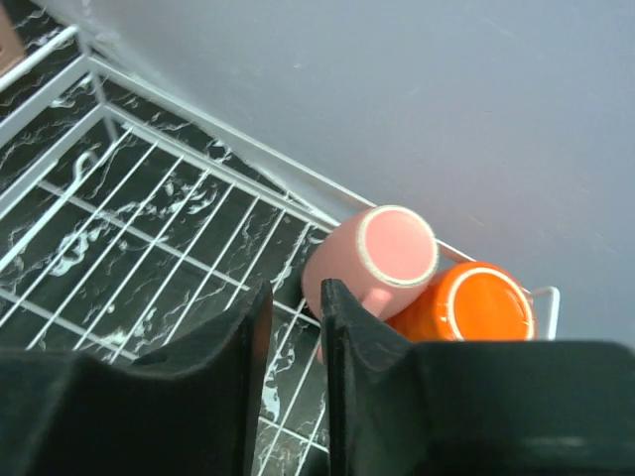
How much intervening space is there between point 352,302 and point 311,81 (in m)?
0.261

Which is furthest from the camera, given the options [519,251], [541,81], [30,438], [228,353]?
[519,251]

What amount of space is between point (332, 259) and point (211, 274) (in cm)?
14.0

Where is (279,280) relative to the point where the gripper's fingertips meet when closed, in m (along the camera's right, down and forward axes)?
(-0.030, 0.020, 0.229)

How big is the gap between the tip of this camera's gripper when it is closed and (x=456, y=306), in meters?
0.162

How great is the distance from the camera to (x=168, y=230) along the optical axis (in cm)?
36.7

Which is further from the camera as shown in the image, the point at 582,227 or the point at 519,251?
the point at 519,251

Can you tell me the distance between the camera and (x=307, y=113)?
0.353 metres

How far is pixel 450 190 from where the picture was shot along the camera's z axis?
0.328 meters

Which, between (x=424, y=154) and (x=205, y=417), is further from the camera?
(x=424, y=154)

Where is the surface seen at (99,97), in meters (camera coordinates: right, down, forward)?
(-0.182, -0.120, 0.322)

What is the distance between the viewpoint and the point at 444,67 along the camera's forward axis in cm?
25.6

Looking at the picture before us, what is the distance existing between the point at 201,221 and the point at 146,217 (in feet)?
0.166

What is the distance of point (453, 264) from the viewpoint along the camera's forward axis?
0.332m

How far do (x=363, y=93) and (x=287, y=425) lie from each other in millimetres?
282

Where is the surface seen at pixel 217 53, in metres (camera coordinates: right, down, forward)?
(-0.094, -0.176, 0.361)

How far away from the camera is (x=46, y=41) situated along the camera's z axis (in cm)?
40.4

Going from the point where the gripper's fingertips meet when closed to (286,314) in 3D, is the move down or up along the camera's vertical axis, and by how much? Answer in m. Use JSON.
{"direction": "down", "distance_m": 0.052}

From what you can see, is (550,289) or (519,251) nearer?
(550,289)

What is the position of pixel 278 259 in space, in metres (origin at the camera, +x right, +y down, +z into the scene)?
(-0.039, 0.017, 0.385)

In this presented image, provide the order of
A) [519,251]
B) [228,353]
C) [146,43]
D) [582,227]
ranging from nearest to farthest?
1. [228,353]
2. [582,227]
3. [519,251]
4. [146,43]

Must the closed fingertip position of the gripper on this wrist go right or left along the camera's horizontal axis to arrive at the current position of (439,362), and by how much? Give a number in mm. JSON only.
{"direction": "right", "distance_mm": 18}

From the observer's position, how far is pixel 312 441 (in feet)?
1.093

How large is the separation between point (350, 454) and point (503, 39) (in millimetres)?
244

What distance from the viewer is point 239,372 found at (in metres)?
0.073

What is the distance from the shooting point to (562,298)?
34.6cm

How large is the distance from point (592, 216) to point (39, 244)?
1.442 ft
